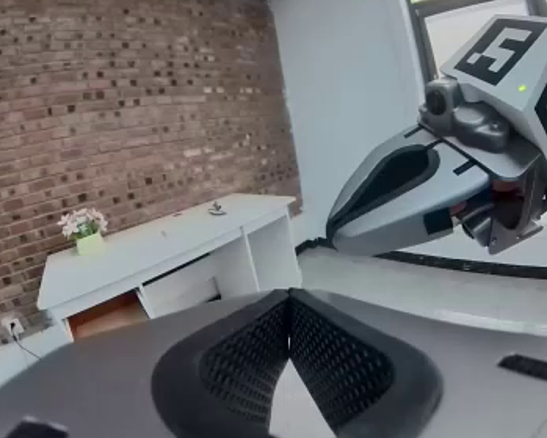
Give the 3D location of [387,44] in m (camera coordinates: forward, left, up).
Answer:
(1.261, -0.808, 1.200)

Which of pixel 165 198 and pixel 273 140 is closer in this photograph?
pixel 165 198

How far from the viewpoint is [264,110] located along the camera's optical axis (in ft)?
6.188

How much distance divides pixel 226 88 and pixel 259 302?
6.084ft

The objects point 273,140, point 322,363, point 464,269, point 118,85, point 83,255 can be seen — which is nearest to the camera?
point 322,363

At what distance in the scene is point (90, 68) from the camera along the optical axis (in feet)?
3.276

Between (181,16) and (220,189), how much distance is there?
131.1cm

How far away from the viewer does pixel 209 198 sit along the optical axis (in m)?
1.678

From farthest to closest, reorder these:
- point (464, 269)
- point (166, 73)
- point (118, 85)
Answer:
point (464, 269), point (166, 73), point (118, 85)

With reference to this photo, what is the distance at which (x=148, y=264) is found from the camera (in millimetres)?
850

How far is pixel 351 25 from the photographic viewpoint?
4.468 ft

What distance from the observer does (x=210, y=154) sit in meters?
1.629

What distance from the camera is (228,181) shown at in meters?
1.763

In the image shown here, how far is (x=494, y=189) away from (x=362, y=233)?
93mm

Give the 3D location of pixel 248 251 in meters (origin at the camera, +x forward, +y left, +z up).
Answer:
(1.239, 0.129, -0.171)

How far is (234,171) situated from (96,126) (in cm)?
98.8

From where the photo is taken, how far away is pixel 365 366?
74 millimetres

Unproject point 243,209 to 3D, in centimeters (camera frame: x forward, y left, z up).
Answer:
(134.6, 16.9, 5.1)

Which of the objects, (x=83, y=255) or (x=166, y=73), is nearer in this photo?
(x=83, y=255)

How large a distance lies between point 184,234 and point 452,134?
112.9cm

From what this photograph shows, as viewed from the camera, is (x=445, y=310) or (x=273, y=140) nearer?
(x=445, y=310)

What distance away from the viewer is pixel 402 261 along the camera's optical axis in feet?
6.112

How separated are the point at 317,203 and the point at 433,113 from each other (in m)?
2.139
